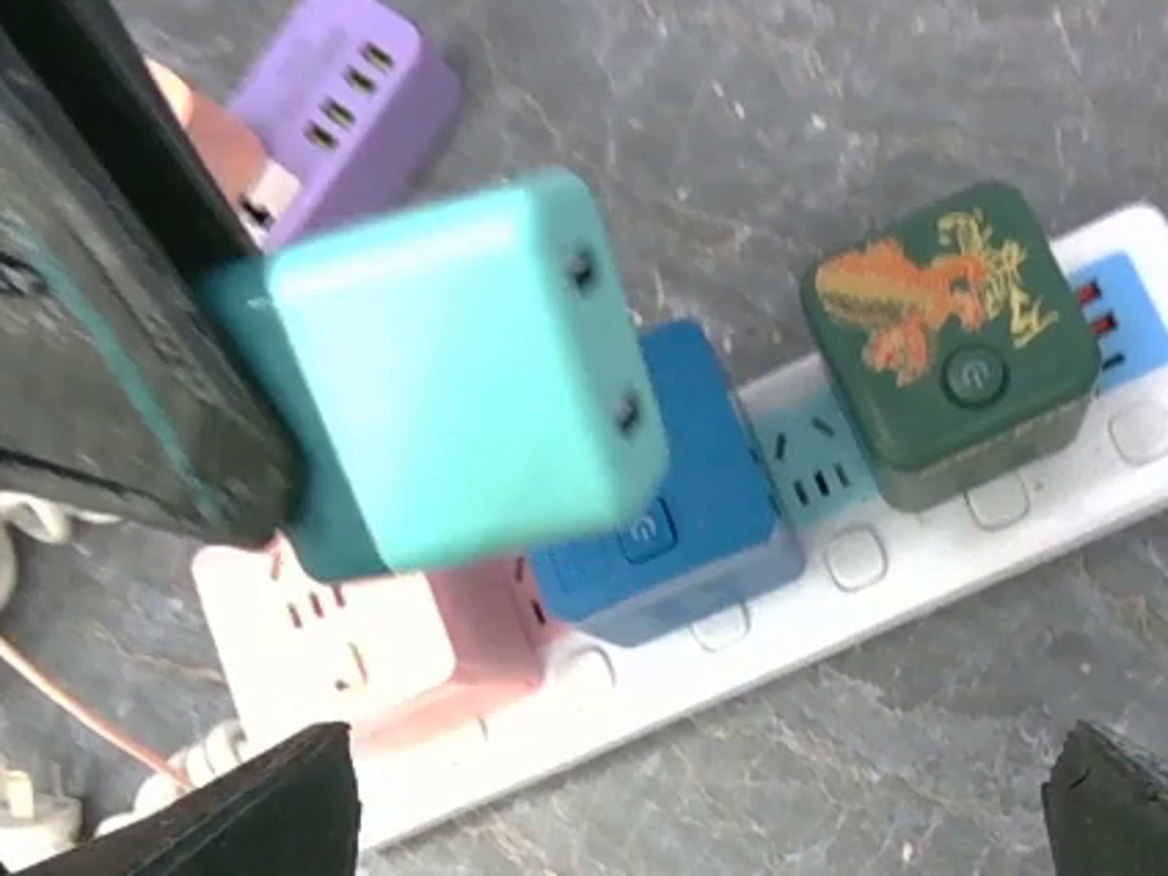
[request] check: width of the teal plug at (433, 334) < 2.3 in? Write 1 for yes and 0 for no.
[reply] 1
[request] how far is the teal plug at (433, 334) from the blue cube at (709, 552) in real life
Round it. Reply in plain English.
[reply] That's roughly 6 in.
[request] Which of the blue cube at (709, 552) and the teal plug at (433, 334) is at the front, depth-wise? Reply in plain English.
[reply] The closer one is the teal plug.
